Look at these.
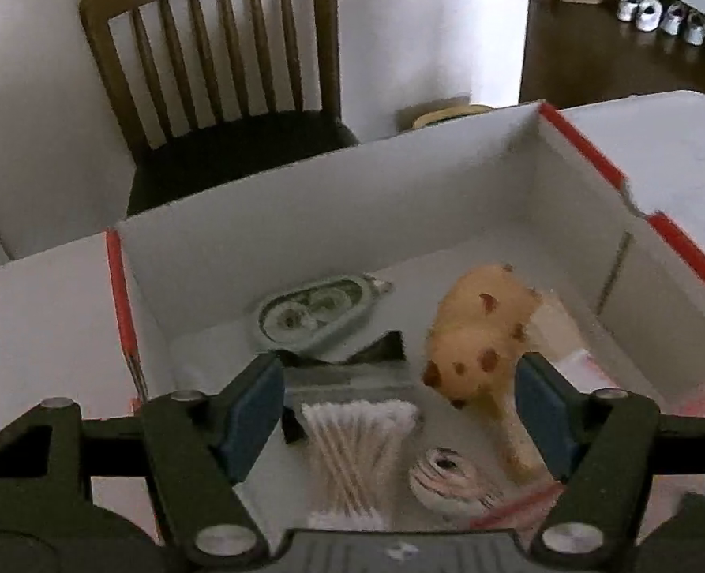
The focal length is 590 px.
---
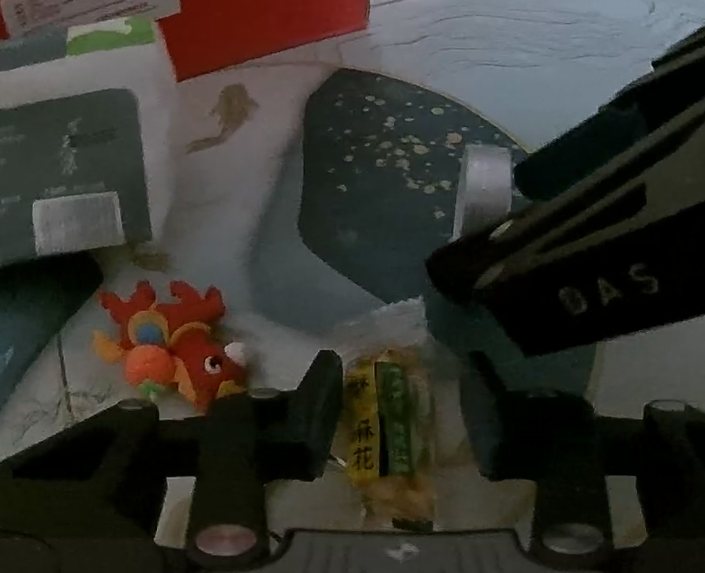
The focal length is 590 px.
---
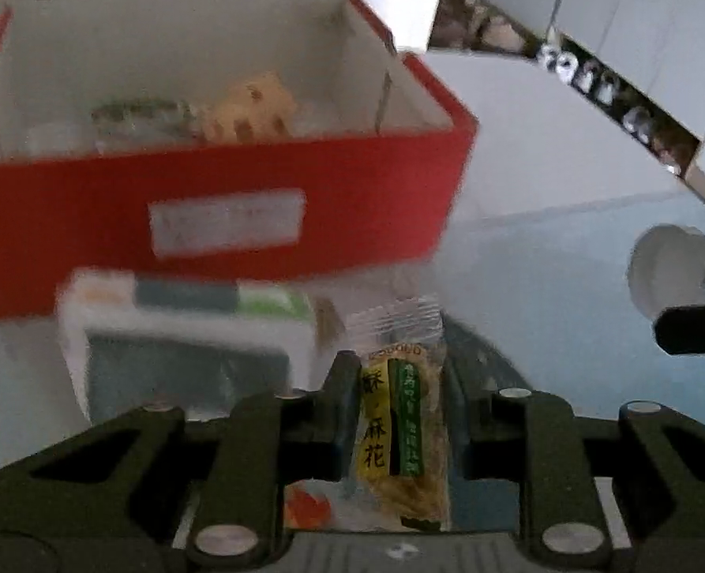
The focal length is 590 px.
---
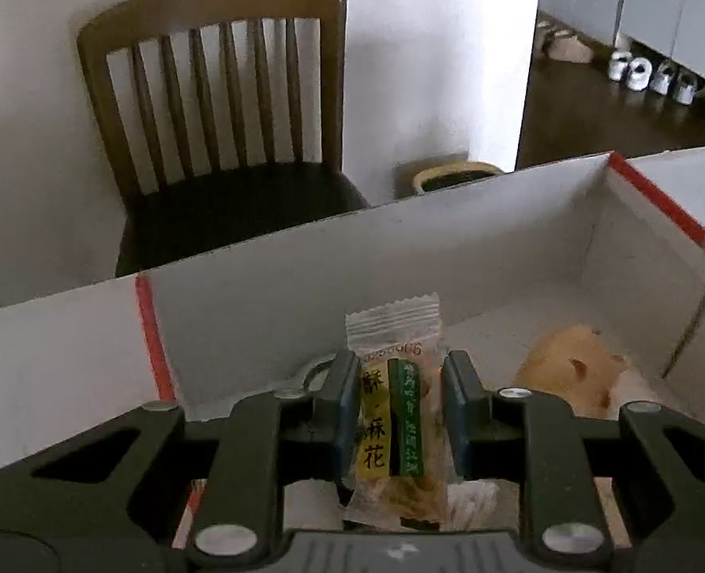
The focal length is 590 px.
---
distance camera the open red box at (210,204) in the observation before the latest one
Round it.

0.29 metres.

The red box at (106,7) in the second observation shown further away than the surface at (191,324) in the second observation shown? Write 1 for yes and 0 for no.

1

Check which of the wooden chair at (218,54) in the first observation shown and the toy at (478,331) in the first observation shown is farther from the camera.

The wooden chair.

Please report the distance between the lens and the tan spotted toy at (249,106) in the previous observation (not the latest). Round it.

0.36 metres.

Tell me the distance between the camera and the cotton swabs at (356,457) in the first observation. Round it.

0.29 metres.

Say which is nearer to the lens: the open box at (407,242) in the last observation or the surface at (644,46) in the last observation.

The open box at (407,242) in the last observation.

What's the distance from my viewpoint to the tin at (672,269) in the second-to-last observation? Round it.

0.21 metres.

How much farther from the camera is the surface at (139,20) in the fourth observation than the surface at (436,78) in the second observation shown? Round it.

0.57 metres.

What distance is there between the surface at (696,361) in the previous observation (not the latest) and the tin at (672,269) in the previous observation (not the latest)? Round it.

0.20 metres.

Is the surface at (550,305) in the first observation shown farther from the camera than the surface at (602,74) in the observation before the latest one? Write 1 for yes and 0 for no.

0

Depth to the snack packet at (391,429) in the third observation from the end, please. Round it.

0.14 metres.

